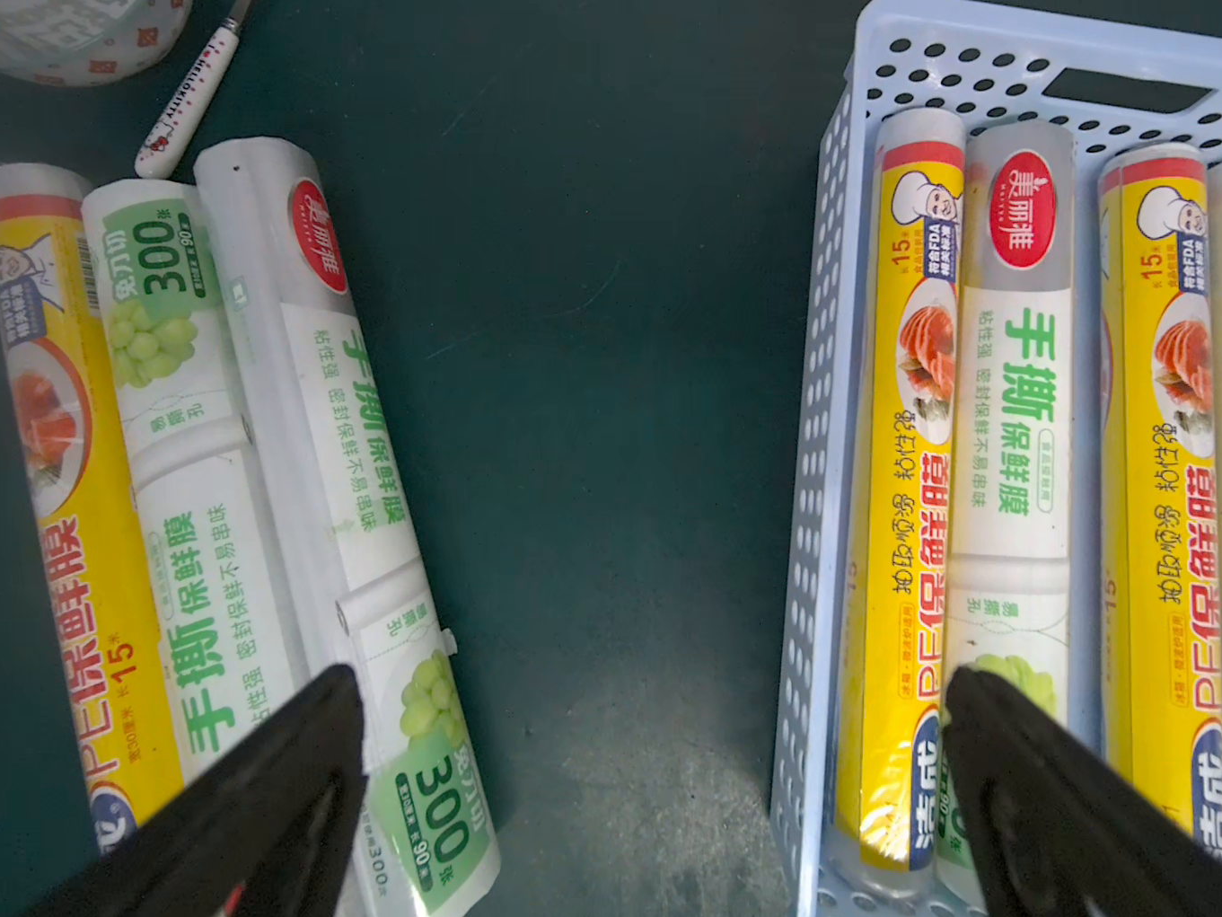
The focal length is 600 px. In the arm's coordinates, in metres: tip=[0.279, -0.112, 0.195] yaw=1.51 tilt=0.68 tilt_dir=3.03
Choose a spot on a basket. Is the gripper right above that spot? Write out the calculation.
Basket: pixel (1005, 64)
Spot straight below the gripper: (648, 576)
Gap right in the image: about 0.149 m
Gap up in the image: about 0.201 m
Image right, in the arm's axes = (cos(yaw), sin(yaw)) = (cos(1.51), sin(1.51)) = (0.061, 0.998)
Image up, in the arm's axes = (-sin(yaw), cos(yaw)) = (-0.998, 0.061)
Move = gap right * image right + gap up * image up = 0.149 * (0.061, 0.998) + 0.201 * (-0.998, 0.061) = (-0.192, 0.161) m
Target = tip + move = (0.279, -0.112) + (-0.192, 0.161) = (0.087, 0.049) m
Length of the move = sqrt((-0.192)^2 + 0.161^2) = 0.251 m
Lined up (within 0.02 m)? 0.251 >= 0.02, so no
